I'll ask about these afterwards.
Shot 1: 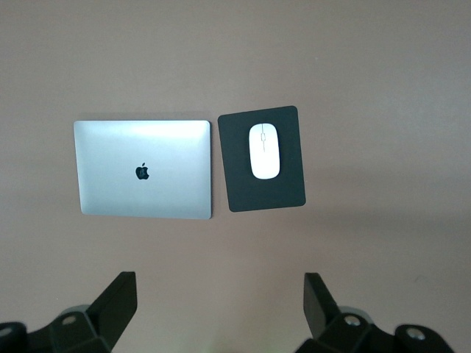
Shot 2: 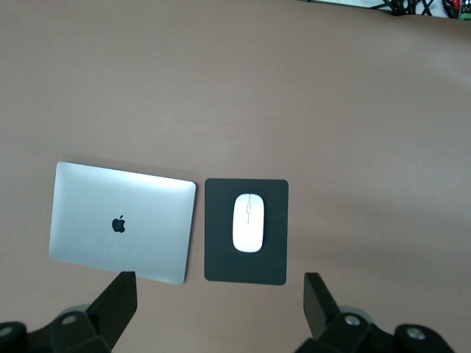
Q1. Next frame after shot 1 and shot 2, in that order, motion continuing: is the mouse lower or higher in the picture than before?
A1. Lower

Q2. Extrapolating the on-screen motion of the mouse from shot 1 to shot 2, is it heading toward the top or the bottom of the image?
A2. The bottom

